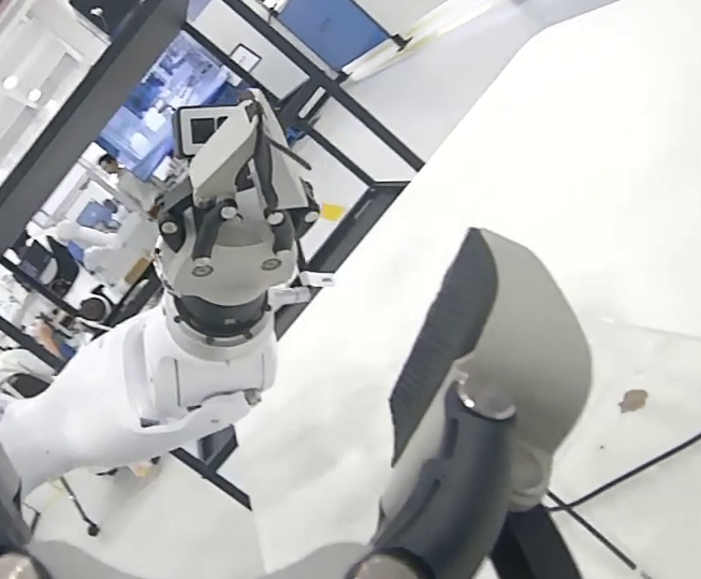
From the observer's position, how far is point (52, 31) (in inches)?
111.99

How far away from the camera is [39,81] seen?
3.153m

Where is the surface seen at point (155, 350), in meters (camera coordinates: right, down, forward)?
(-0.134, 0.044, 0.353)

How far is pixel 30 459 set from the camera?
0.367m

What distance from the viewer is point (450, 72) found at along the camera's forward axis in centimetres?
206.5

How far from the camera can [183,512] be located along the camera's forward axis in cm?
155.2

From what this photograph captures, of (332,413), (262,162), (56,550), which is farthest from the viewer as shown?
(332,413)

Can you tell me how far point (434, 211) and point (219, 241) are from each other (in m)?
0.333

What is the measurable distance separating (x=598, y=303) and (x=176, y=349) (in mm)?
260

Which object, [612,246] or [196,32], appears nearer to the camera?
[612,246]

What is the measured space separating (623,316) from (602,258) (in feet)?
0.158

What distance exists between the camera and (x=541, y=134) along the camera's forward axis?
0.491 meters

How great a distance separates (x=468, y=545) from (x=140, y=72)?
1031 mm

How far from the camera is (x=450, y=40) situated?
2.261 meters

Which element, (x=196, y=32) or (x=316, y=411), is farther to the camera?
(x=196, y=32)

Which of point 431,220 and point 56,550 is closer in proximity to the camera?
point 56,550

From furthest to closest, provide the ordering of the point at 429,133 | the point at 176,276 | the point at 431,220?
1. the point at 429,133
2. the point at 431,220
3. the point at 176,276

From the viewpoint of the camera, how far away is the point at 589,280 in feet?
1.194

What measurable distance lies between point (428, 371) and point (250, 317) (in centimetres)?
23.6

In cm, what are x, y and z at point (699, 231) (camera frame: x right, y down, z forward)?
(18.8, -3.3, 32.9)

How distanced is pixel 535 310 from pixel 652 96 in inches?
15.69

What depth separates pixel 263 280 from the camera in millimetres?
294

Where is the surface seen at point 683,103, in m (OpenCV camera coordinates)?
(0.223, -0.125, 0.388)
